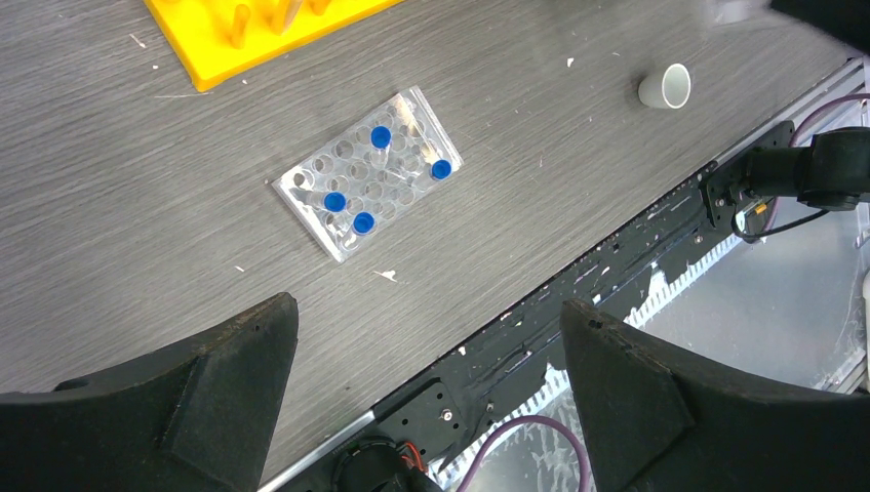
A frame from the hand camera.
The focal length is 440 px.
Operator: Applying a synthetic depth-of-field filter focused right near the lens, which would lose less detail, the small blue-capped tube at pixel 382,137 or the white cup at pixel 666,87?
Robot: The small blue-capped tube
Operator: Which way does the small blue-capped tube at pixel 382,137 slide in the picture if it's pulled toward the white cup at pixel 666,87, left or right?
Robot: Right
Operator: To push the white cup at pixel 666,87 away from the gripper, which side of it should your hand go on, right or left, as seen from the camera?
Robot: Left
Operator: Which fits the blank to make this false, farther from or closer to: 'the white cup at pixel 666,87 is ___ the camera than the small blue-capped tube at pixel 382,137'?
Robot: Closer to
